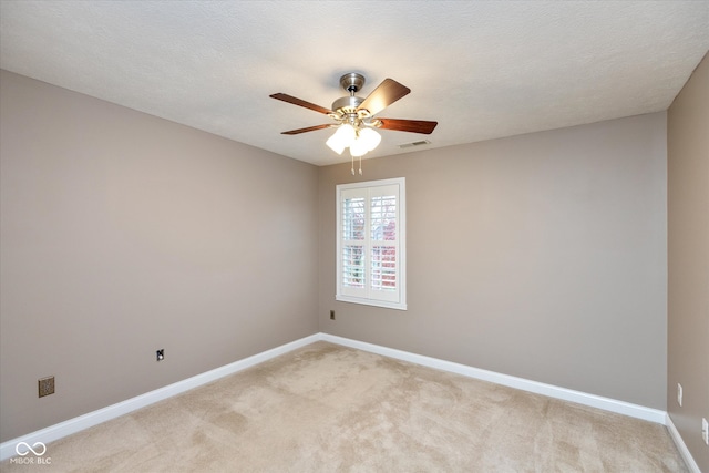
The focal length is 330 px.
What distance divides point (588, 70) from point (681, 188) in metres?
1.10

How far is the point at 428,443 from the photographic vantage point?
7.64 feet

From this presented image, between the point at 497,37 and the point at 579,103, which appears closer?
the point at 497,37

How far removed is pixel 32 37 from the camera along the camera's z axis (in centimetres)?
178

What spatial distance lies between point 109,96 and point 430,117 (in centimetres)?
254

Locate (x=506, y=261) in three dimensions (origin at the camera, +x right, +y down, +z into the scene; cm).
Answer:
(153, 26, 335)

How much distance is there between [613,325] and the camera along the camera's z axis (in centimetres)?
283

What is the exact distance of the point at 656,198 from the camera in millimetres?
2674

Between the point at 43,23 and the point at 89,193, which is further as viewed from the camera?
the point at 89,193

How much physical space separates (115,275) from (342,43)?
8.08ft

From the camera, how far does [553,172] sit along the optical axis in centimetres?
310

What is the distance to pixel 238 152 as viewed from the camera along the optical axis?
3.65 meters

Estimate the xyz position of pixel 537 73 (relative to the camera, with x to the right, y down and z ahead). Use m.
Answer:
(1.15, -1.02, 2.09)

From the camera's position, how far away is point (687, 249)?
2.18 metres

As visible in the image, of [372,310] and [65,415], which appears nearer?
[65,415]

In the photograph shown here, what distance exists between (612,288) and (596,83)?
1.69 meters

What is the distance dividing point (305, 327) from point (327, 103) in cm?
302

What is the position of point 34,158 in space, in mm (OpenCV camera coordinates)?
(-2184, -530, 2275)

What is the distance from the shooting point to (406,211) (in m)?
3.98

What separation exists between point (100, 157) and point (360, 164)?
266cm

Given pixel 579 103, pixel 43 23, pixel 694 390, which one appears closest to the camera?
pixel 43 23

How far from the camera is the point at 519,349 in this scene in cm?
327

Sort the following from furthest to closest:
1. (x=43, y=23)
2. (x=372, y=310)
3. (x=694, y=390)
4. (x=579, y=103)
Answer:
1. (x=372, y=310)
2. (x=579, y=103)
3. (x=694, y=390)
4. (x=43, y=23)
